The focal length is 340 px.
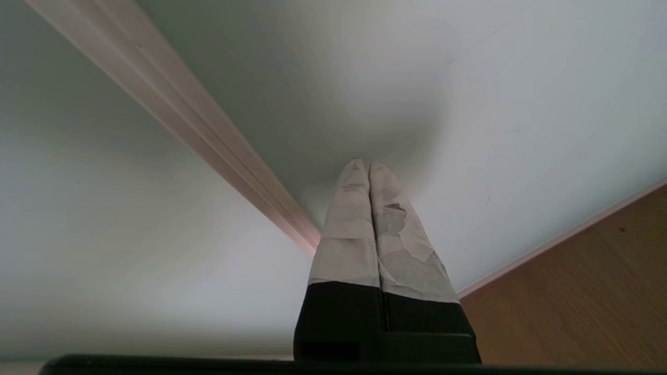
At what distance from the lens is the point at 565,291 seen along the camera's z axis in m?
0.785

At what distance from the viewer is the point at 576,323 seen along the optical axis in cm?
75.6

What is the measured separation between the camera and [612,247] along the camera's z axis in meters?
0.804

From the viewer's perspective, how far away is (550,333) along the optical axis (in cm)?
75.4

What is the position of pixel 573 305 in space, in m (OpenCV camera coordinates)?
(0.557, 0.270, 0.770)

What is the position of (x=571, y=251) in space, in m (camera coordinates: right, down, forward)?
(0.587, 0.154, 0.820)

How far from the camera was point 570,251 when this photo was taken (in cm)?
82.0

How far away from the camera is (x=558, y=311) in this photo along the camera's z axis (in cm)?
76.9

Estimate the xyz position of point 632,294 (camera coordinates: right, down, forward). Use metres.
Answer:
(0.686, 0.240, 0.759)

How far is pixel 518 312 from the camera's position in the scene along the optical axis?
78.1cm

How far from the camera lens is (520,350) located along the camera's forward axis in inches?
29.46

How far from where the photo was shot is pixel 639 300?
0.753 meters

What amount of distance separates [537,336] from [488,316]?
0.109 metres
